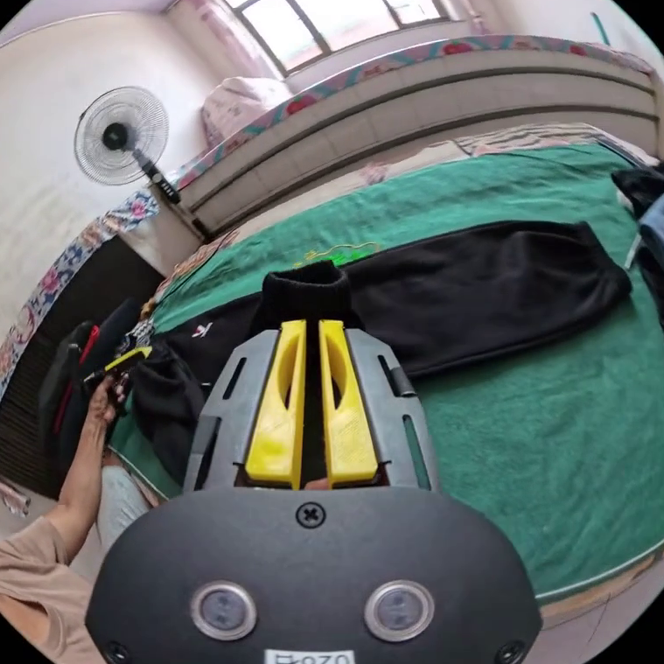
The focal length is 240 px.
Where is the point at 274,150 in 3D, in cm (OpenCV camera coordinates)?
(-34.8, -114.5, 124.7)

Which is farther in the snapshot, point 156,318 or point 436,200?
point 156,318

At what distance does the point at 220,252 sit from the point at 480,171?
0.995 meters

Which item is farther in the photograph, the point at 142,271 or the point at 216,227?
the point at 216,227

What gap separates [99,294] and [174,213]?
956mm

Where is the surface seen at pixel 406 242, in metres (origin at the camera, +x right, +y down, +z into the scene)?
(0.147, -0.173, 0.442)

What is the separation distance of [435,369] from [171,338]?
732 mm

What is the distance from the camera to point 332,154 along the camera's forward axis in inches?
49.38

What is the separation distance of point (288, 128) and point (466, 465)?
5.507ft

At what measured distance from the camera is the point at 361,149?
1.208 metres

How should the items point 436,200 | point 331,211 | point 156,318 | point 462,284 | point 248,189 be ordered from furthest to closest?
point 248,189
point 156,318
point 331,211
point 436,200
point 462,284

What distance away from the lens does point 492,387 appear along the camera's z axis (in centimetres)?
24.4

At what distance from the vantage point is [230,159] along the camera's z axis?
1289 millimetres

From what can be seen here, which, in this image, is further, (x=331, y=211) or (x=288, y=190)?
(x=288, y=190)

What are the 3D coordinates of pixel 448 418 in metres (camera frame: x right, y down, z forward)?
(0.135, 0.099, 0.252)

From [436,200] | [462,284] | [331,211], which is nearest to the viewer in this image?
[462,284]

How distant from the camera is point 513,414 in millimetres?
217

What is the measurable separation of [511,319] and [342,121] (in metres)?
1.442

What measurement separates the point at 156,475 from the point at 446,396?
611mm

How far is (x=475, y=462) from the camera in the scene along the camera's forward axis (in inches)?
8.28

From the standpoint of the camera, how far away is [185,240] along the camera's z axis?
1680 mm

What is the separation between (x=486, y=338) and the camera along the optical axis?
0.895ft

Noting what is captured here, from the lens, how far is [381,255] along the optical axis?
43.5 centimetres
